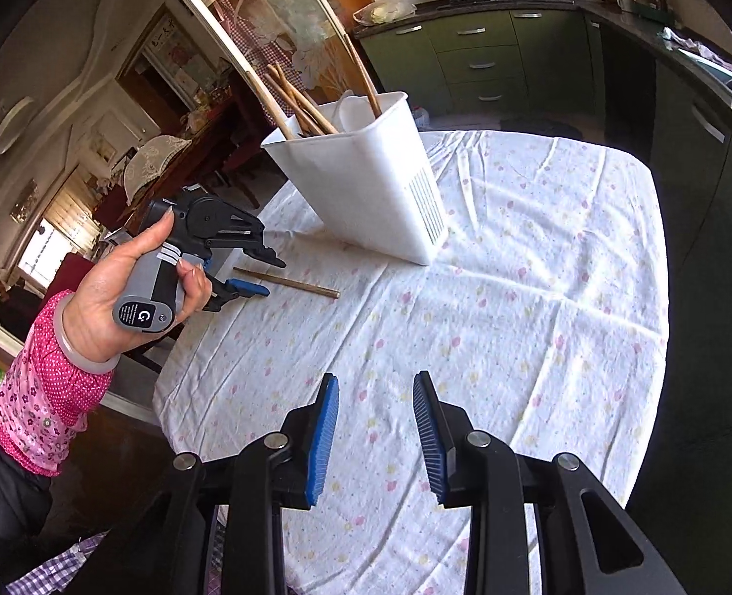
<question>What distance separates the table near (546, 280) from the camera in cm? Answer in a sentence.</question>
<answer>The table near (546, 280) has a depth from the camera of 23.3 cm.</answer>
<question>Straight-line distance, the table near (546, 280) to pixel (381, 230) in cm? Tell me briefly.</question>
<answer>Straight-line distance, the table near (546, 280) to pixel (381, 230): 15.9 cm.</answer>
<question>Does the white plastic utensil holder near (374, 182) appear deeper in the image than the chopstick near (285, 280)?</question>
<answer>No</answer>
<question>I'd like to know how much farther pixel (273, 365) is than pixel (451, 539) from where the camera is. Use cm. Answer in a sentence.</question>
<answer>Along the viewing axis, pixel (273, 365) lies beyond pixel (451, 539) by 15.7 cm.</answer>
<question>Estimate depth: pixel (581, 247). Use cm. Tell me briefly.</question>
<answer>Along the camera's viewing axis, pixel (581, 247) is 23.2 cm out.</answer>
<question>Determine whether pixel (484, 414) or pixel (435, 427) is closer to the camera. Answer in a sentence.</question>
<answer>In this photo, of pixel (484, 414) and pixel (435, 427), the one closer to the camera is pixel (435, 427).</answer>
